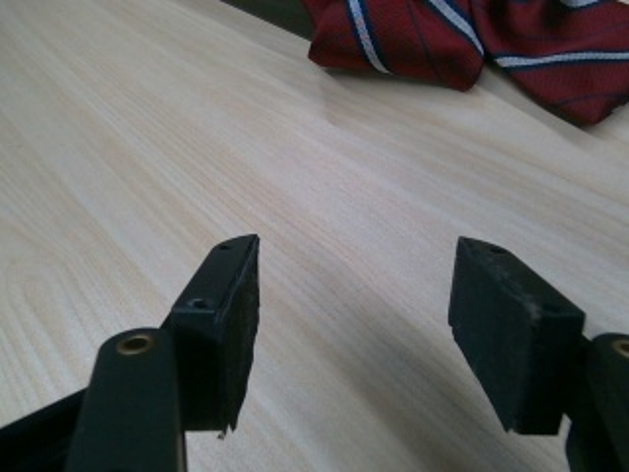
Point x=24, y=207 — depth?
[1] 18.8 cm [2] 41.1 cm

1

Which object lies further away from the lens, point x=20, y=107 or point x=572, y=264?
[1] point x=572, y=264 [2] point x=20, y=107

2

Which is the more distant of point x=85, y=134 and point x=268, y=146?
[1] point x=85, y=134 [2] point x=268, y=146

1

For this image, determine the depth of point x=392, y=83.
[1] 17.4 cm [2] 3.7 cm [3] 1.7 cm [4] 8.0 cm

1

